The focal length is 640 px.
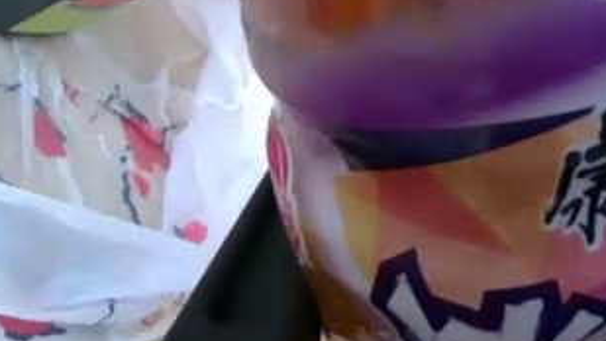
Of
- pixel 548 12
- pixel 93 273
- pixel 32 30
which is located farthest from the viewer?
pixel 32 30

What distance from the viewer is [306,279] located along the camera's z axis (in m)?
0.088

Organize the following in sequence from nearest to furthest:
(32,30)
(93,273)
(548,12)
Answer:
(548,12) < (93,273) < (32,30)

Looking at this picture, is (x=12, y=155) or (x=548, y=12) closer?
(x=548, y=12)

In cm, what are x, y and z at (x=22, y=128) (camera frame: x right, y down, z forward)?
(-11.4, -1.8, 29.3)

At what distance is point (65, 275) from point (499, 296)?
0.634 ft

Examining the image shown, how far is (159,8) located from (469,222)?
15.16 inches

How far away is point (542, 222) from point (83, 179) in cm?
27.9

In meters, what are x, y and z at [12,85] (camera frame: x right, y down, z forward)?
(-0.122, -0.037, 0.303)

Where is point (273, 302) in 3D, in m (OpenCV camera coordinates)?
(-0.003, 0.017, 0.086)

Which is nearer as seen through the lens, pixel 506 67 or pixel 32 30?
pixel 506 67

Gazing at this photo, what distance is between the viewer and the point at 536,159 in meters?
0.059

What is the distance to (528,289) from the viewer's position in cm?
6.7

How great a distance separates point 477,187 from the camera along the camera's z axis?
0.062 m

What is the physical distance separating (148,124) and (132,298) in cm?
14.9

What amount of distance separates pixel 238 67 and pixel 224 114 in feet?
0.116

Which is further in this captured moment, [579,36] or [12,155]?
[12,155]

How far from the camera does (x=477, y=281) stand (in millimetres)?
67

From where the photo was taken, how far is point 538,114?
2.24 inches

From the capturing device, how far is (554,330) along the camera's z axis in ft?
0.227

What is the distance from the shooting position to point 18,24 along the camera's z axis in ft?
1.030

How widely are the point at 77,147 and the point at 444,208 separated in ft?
0.921

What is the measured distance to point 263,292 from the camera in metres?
0.087
